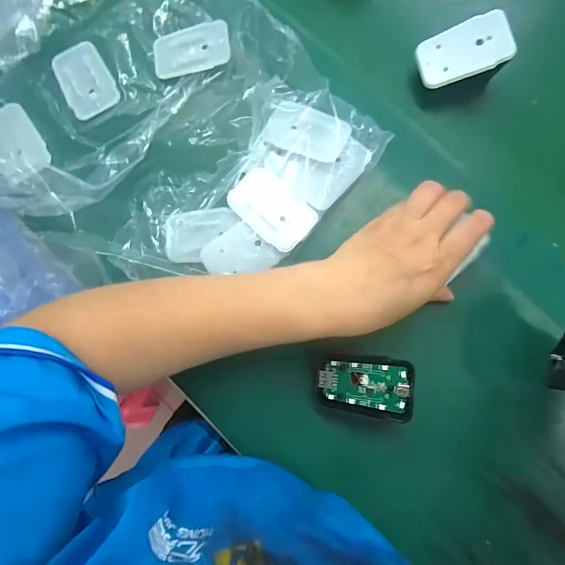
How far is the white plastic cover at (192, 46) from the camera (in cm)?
34.1
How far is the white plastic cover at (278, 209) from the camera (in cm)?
31.8
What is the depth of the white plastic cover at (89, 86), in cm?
34.6
